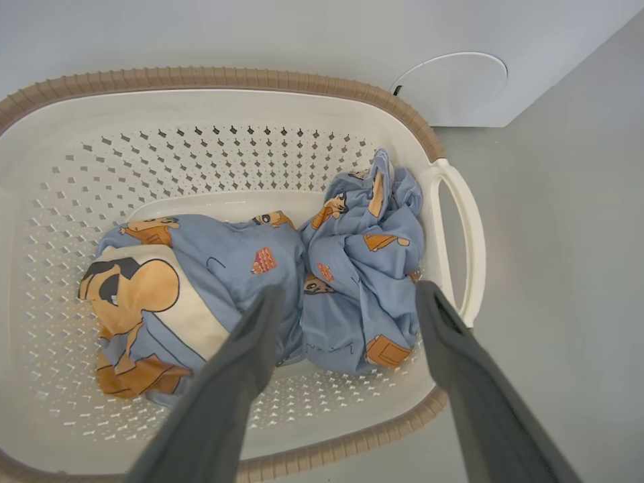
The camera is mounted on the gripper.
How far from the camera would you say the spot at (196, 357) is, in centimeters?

25.6 centimeters or so.

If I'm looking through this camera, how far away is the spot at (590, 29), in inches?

7.8 inches or so.

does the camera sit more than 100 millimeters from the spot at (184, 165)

Yep.

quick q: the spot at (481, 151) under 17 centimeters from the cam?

Nope.

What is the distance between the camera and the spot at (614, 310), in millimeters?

Around 345 millimeters.

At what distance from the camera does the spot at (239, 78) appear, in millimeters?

215 millimeters.

